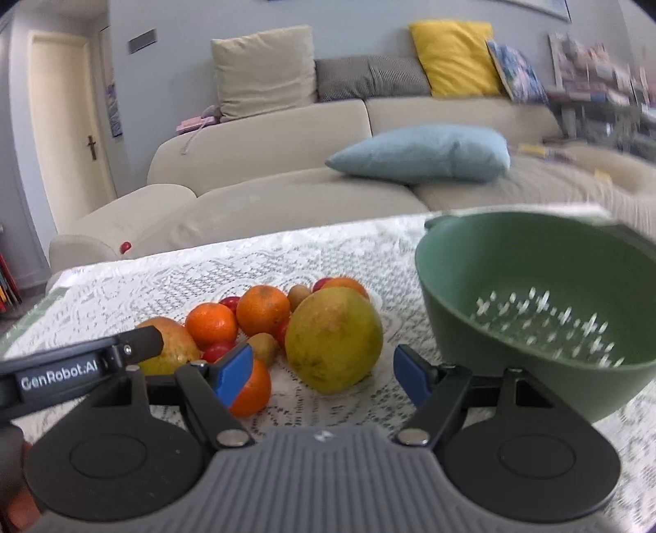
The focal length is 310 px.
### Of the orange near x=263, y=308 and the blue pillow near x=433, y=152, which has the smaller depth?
orange

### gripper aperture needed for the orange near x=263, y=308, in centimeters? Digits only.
4.6

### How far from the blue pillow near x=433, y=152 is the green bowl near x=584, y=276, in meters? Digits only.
0.508

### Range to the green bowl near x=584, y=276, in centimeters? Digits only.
19.5

